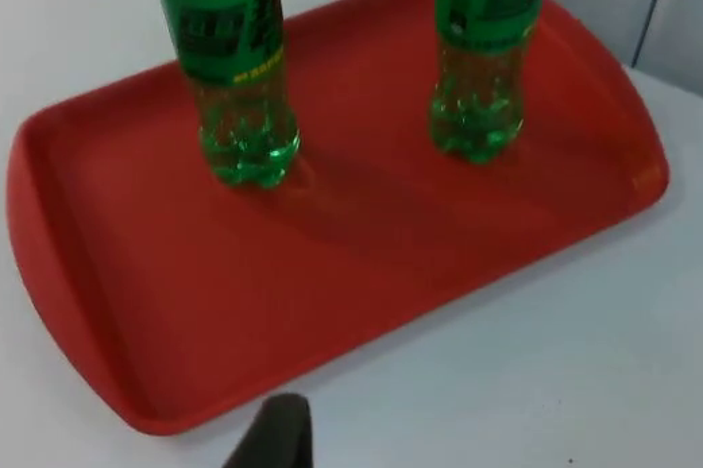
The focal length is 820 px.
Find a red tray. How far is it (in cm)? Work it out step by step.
Position in the image: (190, 293)
Endpoints: (36, 307), (594, 39)
Span in the image = √((594 − 36)² + (307 − 39)²) = 619 px
Real span ≈ 37.8 cm
Distance = focal length × real span ÷ span in the image = 820 × 37.8 ÷ 619 = 50.1 cm
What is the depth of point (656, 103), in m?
0.550
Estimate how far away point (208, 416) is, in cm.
42.3
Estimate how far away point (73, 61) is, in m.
0.598
